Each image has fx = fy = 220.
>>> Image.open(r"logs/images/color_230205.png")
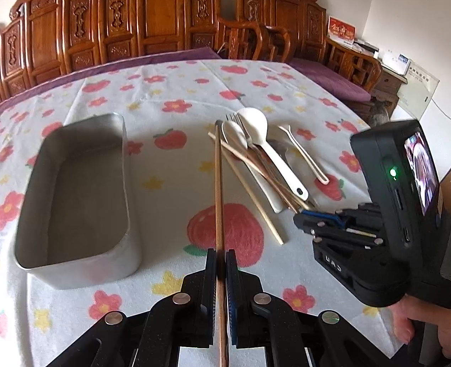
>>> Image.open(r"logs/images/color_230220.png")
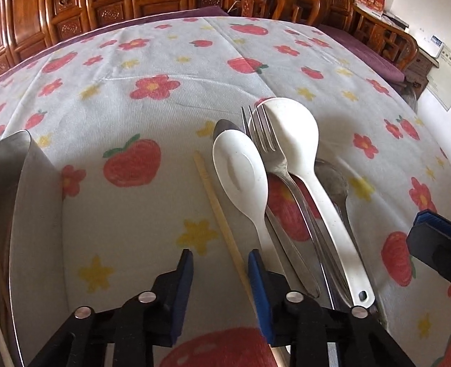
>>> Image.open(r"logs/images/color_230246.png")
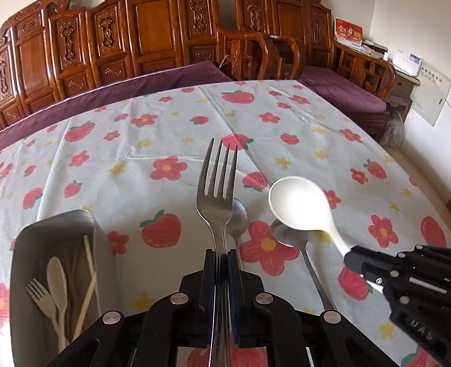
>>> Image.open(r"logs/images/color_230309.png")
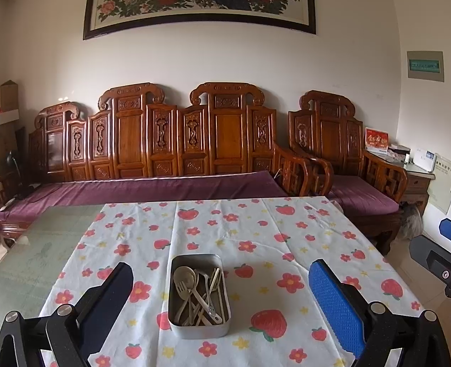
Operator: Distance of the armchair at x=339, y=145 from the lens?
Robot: 1586 mm
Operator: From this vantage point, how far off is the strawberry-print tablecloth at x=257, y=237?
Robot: 686 mm
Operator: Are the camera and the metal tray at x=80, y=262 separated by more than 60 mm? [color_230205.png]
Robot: Yep
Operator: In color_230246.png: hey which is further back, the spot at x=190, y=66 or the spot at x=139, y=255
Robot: The spot at x=190, y=66
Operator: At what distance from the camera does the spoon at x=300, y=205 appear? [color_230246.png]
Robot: 195 mm
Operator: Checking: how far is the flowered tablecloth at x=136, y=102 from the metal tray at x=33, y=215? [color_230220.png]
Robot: 153 mm
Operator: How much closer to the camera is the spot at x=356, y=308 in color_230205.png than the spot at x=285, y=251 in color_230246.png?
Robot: 64 mm
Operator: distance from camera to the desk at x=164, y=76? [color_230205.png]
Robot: 497 mm
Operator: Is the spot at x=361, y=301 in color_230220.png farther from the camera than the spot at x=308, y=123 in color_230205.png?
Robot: Nope
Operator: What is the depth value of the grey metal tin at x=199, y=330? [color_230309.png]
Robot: 338 mm
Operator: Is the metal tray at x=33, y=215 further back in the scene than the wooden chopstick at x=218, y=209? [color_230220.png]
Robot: Nope
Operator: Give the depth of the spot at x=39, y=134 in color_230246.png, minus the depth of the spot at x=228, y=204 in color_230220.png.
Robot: 275 mm
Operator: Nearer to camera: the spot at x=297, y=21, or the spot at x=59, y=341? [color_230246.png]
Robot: The spot at x=59, y=341
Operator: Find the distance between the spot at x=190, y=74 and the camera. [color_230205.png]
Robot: 518 mm
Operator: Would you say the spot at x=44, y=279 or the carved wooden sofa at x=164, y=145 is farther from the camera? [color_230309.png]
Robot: The carved wooden sofa at x=164, y=145
